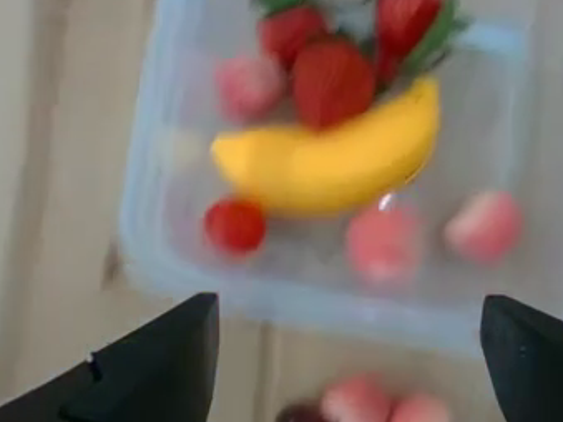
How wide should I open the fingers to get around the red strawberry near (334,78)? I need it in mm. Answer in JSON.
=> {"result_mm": 32}
